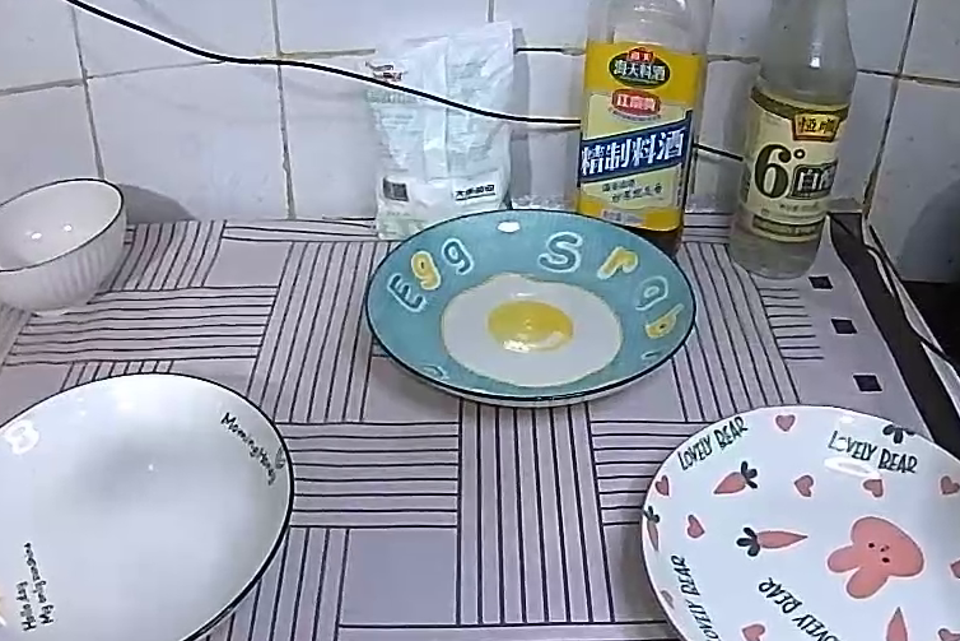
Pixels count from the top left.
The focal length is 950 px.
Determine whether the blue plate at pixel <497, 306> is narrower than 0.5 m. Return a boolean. true
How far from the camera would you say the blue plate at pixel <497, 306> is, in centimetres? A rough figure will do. 60 cm
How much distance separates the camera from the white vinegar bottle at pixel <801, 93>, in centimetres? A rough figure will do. 57 cm
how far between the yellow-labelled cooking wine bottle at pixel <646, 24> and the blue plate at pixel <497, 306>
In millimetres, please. 205 mm
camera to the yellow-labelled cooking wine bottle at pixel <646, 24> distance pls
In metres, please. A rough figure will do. 0.55 m
